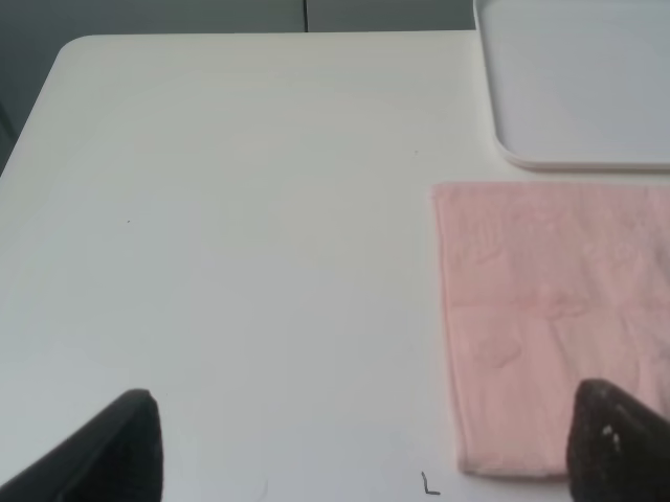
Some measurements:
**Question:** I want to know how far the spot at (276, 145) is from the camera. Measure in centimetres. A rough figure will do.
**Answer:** approx. 54 centimetres

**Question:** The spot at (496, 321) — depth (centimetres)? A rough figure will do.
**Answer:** approx. 43 centimetres

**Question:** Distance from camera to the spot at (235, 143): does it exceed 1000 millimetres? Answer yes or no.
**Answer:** no

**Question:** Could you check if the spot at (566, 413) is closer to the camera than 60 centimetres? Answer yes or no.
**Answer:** yes

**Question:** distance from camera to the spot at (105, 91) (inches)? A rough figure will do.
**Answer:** approx. 23 inches

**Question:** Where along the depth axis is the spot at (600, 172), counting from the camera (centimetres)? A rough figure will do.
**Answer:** approx. 52 centimetres

